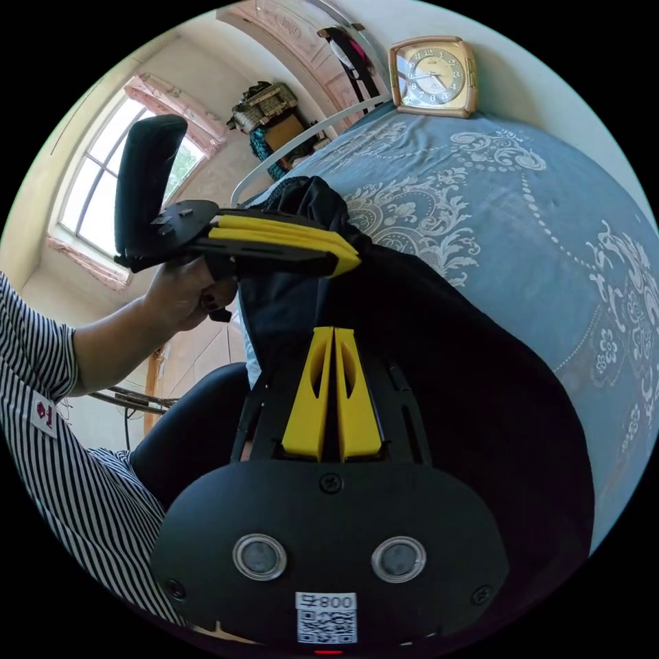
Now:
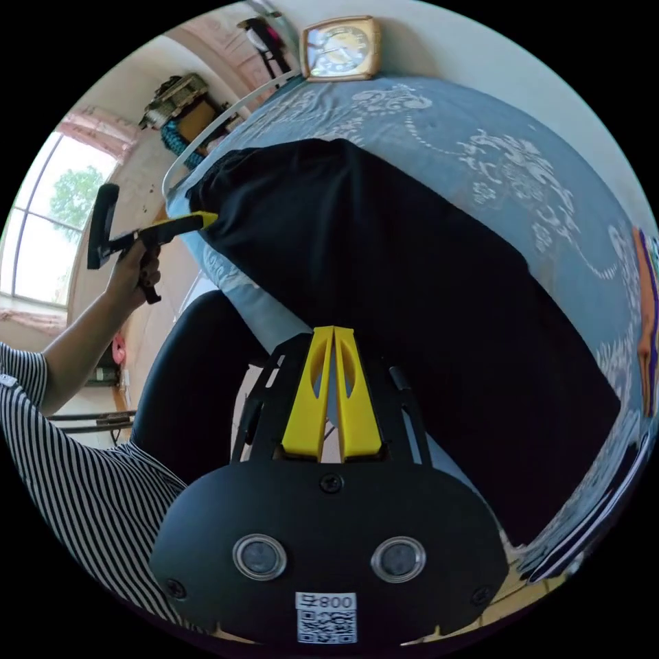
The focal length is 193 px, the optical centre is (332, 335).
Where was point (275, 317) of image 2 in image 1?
hidden
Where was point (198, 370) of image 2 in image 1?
[202, 450]
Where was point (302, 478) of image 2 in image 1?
on the gripper
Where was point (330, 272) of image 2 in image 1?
hidden
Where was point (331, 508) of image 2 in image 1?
on the gripper
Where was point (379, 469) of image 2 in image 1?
on the gripper
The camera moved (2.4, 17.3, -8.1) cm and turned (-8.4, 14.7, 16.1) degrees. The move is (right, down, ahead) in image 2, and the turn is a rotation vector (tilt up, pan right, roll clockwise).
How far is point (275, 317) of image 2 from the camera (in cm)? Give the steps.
Same point in image 1: hidden, so can't triangulate
Depth ≈ 33.8 cm
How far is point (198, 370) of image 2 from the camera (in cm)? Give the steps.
Same point in image 1: (202, 450)
Lens distortion: too large to triangulate
Depth ≈ 32.3 cm
